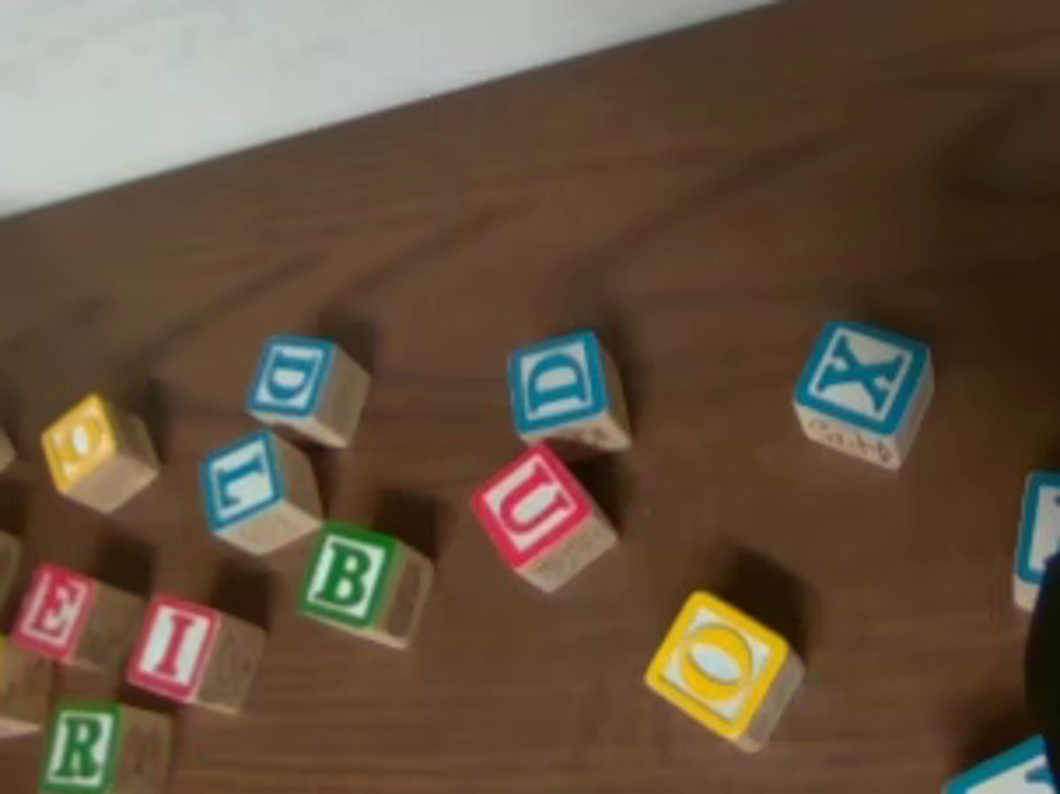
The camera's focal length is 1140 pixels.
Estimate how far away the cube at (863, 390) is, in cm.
30.8
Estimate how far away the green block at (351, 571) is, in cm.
36.1
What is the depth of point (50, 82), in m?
0.485
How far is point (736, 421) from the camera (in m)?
0.366
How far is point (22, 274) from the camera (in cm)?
54.7
